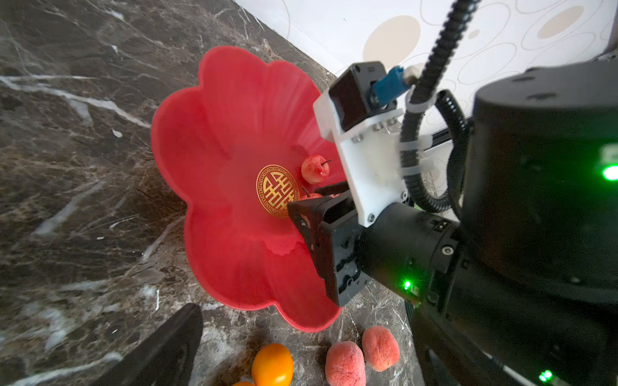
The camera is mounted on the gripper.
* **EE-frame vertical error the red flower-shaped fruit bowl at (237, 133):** 4 cm up
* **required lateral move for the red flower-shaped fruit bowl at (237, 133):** left
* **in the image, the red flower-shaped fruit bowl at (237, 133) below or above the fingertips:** above
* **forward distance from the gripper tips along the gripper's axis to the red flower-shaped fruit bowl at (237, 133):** 16 cm
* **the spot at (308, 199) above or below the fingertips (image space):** above
